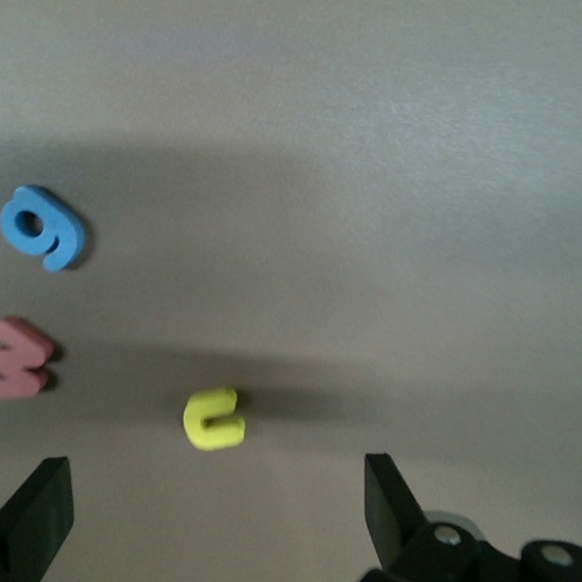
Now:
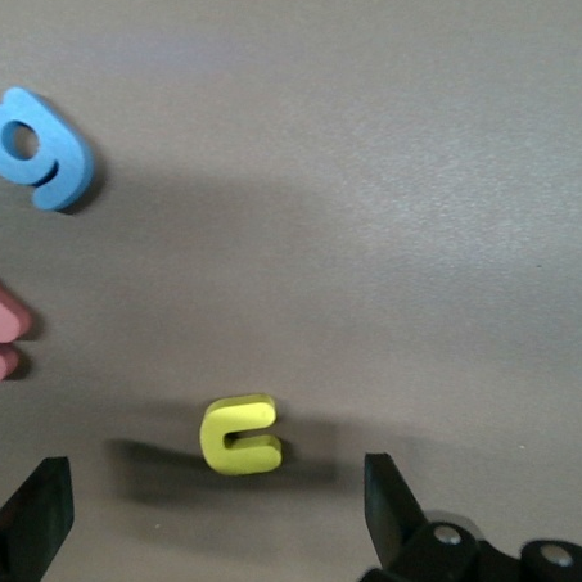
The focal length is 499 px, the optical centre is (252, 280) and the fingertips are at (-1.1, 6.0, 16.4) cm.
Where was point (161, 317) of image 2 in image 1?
[153, 329]
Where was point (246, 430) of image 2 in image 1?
[216, 416]
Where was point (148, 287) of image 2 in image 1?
[140, 311]
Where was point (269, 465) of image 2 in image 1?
[235, 442]
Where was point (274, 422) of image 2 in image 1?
[235, 409]
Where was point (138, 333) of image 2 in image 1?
[132, 349]
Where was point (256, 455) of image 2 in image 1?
[226, 434]
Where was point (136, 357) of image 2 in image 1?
[133, 367]
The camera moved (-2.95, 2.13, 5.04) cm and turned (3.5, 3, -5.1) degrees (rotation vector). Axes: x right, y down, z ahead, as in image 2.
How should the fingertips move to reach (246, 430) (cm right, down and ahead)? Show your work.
Match in image 1: (216, 416)
Lens distortion: small
Corrected for the turn = (216, 416) rotated by (-3.5, -3, 5.1) degrees = (175, 445)
Parallax in x = 175 − 246 = -71 px
Pixels from centre = 175 − 252 = -77 px
Depth = (focal length × move right − pixels from centre × move ahead) / parallax = (499 × (-2.95) − (-77) × 5.04) / (-71) = (-1472.05 − (-388.08)) / (-71) = -1083.97 / (-71) = 15.3 cm
Right of the camera = (x − centre x) × depth / focal length = (246 − 252) × 15.3 / 499 = -0.2 cm
Down from the camera = (y − centre y) × depth / focal length = (430 − 280) × 15.3 / 499 = 4.6 cm
Offset = (right, down, depth) − fingertips = (-0.2, 4.6, 15.3) − (-1.1, 6.0, 16.4) = (0.9, -1.4, -1.1) cm
Between the fingers? maybe
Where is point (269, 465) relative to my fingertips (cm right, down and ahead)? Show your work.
Match in image 1: (235, 442)
Lens distortion: small
Corrected for the turn = (235, 442) rotated by (-3.5, -3, 5.1) degrees = (192, 474)
Parallax in x = 192 − 269 = -77 px
Pixels from centre = 192 − 252 = -60 px
Depth = (focal length × move right − pixels from centre × move ahead) / parallax = (499 × (-2.95) − (-60) × 5.04) / (-77) = (-1472.05 − (-302.4)) / (-77) = -1169.65 / (-77) = 15.2 cm
Right of the camera = (x − centre x) × depth / focal length = (269 − 252) × 15.2 / 499 = 0.5 cm
Down from the camera = (y − centre y) × depth / focal length = (465 − 280) × 15.2 / 499 = 5.6 cm
Offset = (right, down, depth) − fingertips = (0.5, 5.6, 15.2) − (-1.1, 6.0, 16.4) = (1.6, -0.4, -1.2) cm
Between the fingers? yes
